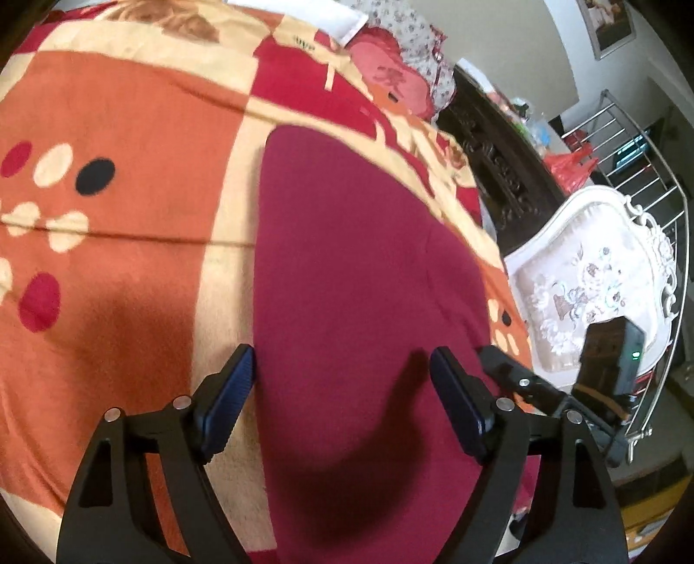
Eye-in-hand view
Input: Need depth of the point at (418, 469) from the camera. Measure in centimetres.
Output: 10.0 cm.
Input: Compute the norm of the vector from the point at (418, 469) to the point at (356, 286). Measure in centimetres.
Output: 9.7 cm.
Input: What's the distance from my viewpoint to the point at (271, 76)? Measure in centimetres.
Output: 18.5 cm.
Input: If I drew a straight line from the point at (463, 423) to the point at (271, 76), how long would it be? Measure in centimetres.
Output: 28.4 cm.
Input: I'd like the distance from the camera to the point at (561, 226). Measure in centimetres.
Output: 49.0 cm.
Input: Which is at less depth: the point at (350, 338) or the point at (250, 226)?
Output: The point at (350, 338).
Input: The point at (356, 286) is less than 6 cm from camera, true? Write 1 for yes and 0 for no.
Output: 0
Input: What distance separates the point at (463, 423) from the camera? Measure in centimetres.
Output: 7.8 cm.
